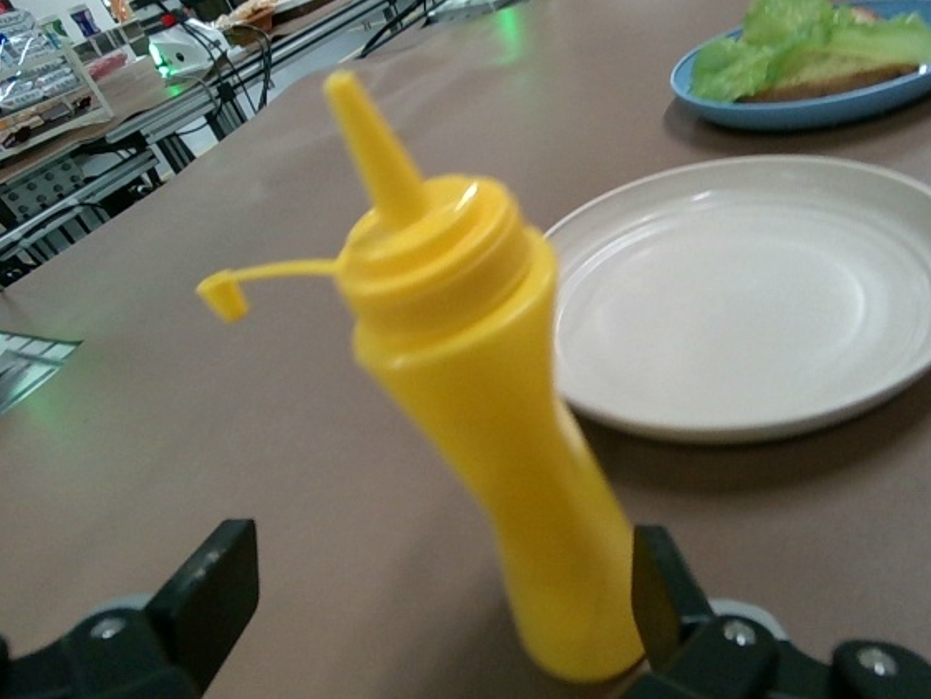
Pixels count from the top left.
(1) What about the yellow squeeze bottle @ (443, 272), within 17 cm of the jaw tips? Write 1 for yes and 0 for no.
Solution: 1
